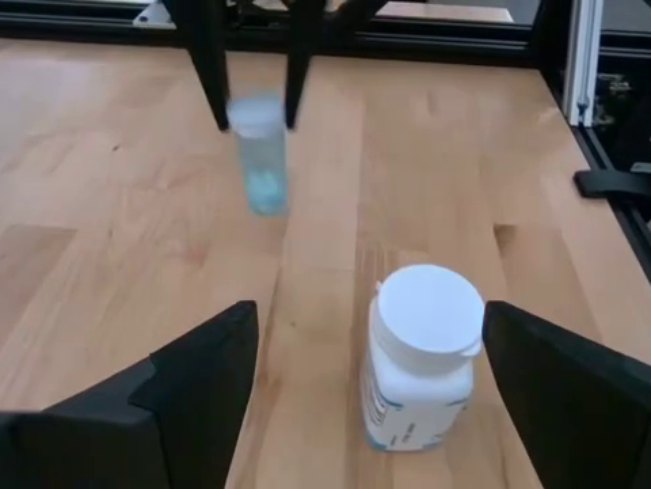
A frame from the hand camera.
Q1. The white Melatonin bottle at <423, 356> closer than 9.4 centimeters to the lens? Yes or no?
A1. no

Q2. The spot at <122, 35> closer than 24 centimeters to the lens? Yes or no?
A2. no

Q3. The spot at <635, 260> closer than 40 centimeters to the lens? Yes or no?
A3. yes

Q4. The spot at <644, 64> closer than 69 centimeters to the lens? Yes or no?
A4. yes

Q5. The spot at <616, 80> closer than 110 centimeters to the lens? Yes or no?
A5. yes

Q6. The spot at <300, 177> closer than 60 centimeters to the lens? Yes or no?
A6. yes

